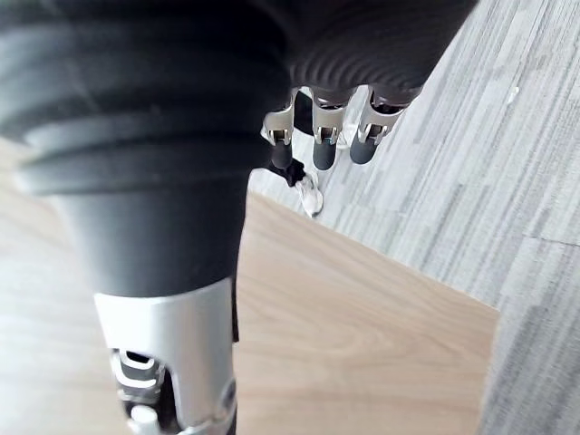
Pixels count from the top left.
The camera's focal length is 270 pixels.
Question: Checking: how far is pixel (239, 186) from my camera right now?
Answer: about 6.1 centimetres

Question: Would pixel (506, 171) be more than 40 centimetres from the camera in this shot? True or false?
Answer: true

Question: which one is more distant pixel (328, 422) or pixel (53, 226)
Answer: pixel (328, 422)

Question: quick q: pixel (78, 348) farther from cam than pixel (225, 277)? True or false?
Answer: true

Question: How far away from the viewer does pixel (468, 382) sit?
Answer: about 53.3 centimetres

Question: Distance from pixel (225, 277) to pixel (78, 348)?
Answer: about 26.8 centimetres

